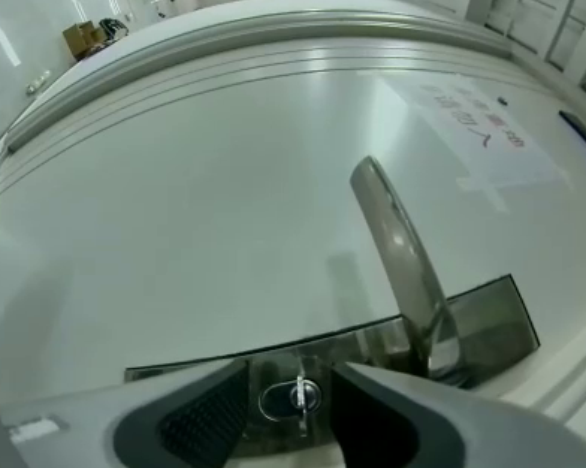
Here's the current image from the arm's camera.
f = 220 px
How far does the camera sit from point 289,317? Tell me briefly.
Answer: Around 6.1 inches.
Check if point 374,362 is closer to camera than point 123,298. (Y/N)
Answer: Y
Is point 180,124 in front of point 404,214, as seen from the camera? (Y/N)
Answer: N
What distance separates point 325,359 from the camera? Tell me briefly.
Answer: Approximately 5.3 inches.
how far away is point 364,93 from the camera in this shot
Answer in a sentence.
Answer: The camera is 12.8 inches from point 364,93.
